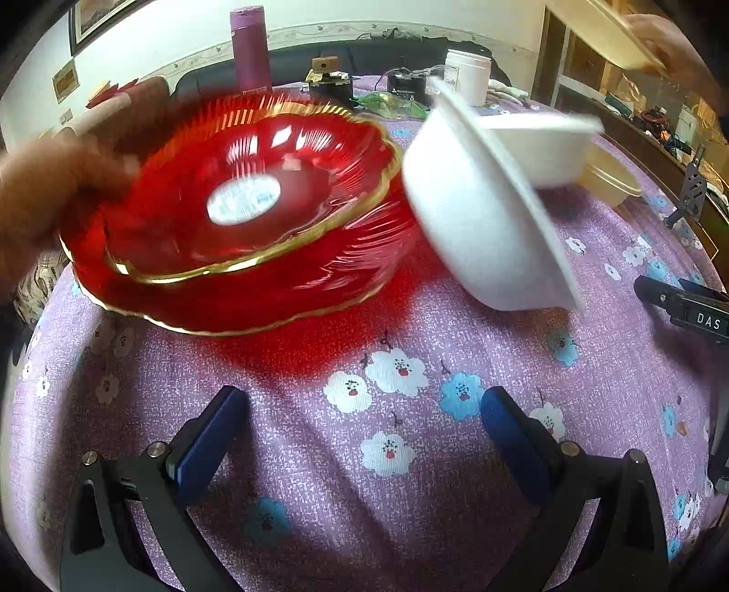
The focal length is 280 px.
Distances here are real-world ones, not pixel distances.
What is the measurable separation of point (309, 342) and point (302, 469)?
57 mm

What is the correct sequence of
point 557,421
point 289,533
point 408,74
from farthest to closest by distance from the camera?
point 408,74 > point 557,421 > point 289,533

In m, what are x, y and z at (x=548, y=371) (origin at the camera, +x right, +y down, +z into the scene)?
(0.094, 0.033, 0.117)

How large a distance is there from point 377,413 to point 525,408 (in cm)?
6.9

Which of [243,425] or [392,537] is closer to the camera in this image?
[392,537]

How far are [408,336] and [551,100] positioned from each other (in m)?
1.803

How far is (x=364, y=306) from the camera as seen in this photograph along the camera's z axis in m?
0.138

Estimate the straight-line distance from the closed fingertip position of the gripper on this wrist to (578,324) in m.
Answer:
0.133

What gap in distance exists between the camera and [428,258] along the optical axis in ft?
0.515

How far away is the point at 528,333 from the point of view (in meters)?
0.130

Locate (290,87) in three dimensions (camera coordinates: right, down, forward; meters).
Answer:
(-0.156, -0.465, 0.446)

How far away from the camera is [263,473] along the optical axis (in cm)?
9.1

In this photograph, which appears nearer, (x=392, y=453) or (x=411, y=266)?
(x=392, y=453)

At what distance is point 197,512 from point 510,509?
129 millimetres

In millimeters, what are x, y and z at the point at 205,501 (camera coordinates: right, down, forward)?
(-64, 79, 80)

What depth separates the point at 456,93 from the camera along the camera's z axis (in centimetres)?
36.8

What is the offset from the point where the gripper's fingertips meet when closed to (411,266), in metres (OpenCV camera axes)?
(0.027, -0.057, 0.023)

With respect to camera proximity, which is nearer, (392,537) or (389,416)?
(392,537)

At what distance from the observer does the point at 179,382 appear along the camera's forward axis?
0.109m

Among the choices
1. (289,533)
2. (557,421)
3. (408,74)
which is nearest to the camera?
(289,533)

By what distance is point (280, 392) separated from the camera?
0.367ft

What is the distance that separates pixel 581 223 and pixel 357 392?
0.246 meters

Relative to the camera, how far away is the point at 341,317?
13.4 cm

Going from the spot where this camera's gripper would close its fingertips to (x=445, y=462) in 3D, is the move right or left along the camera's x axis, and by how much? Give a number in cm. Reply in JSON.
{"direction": "right", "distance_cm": 3.3}

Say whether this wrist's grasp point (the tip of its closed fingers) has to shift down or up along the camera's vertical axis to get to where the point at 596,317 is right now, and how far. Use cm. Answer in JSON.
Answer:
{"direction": "up", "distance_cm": 2.8}

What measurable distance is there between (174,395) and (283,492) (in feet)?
0.222

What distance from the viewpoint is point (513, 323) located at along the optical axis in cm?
13.3
